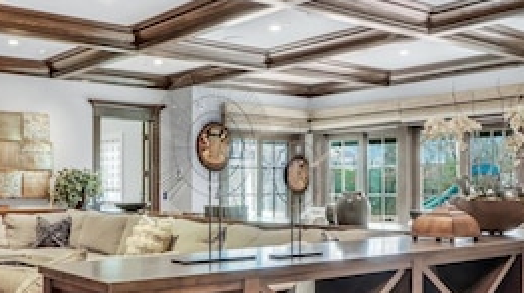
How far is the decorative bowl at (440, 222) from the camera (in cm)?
320.5
